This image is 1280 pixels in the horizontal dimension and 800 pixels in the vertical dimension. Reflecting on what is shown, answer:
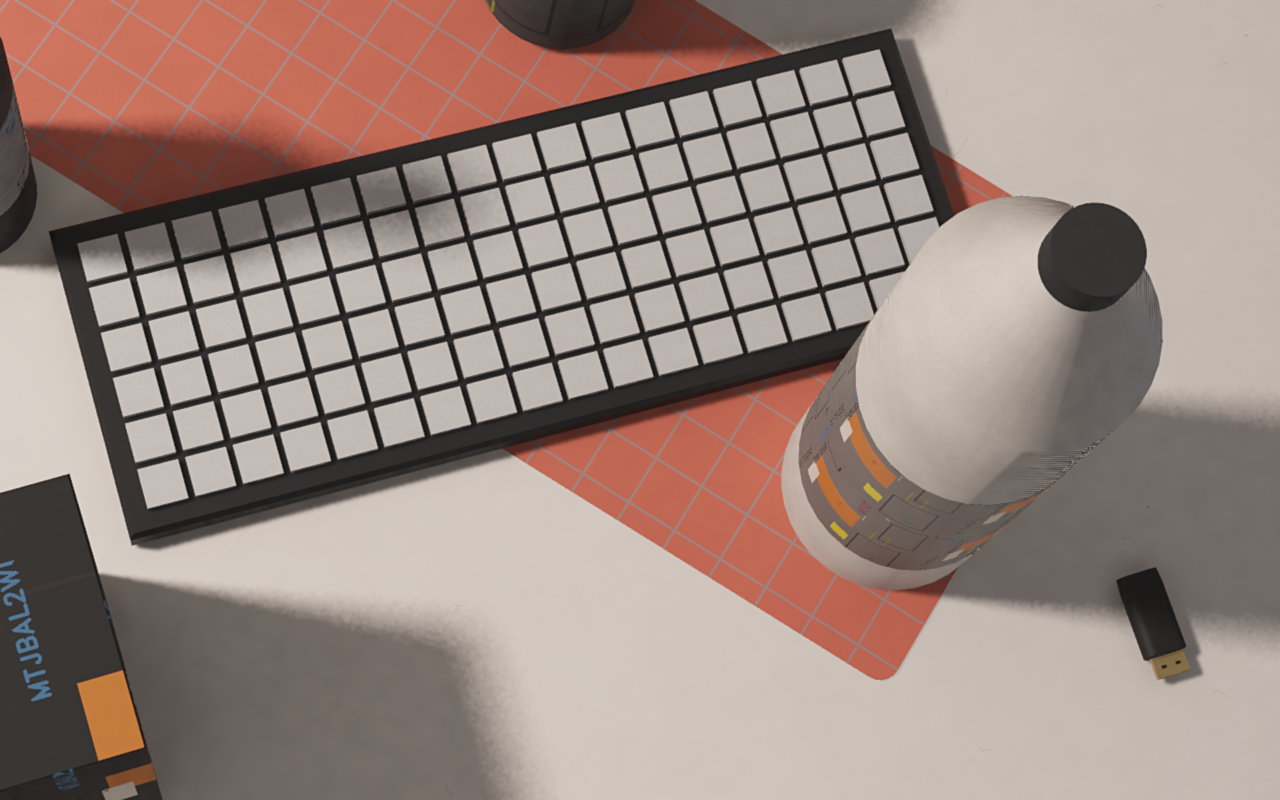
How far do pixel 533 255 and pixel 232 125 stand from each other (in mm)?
136

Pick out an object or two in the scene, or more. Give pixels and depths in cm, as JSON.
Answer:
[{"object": "plug", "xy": [1154, 622], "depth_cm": 115.7}]

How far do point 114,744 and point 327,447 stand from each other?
0.219m

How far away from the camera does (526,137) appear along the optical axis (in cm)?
117.0

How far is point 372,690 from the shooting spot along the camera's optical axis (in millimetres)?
1122

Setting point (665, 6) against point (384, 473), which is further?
point (665, 6)

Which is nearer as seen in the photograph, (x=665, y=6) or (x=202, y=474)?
(x=202, y=474)

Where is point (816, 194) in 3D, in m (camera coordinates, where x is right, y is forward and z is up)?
(0.072, 1.180, 0.084)

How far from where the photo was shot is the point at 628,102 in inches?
46.55

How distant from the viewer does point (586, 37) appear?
118.6 centimetres

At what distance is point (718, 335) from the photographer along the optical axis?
3.800ft

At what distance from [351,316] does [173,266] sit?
7.3 cm

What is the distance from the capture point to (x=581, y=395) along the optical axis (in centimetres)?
114.5

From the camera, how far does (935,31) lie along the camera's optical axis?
1.223 m

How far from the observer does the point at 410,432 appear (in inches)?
44.58

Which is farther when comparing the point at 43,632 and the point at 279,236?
the point at 279,236

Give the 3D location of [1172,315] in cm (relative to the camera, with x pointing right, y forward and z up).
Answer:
(22.3, 120.3, 3.5)

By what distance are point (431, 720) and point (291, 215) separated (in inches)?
8.22
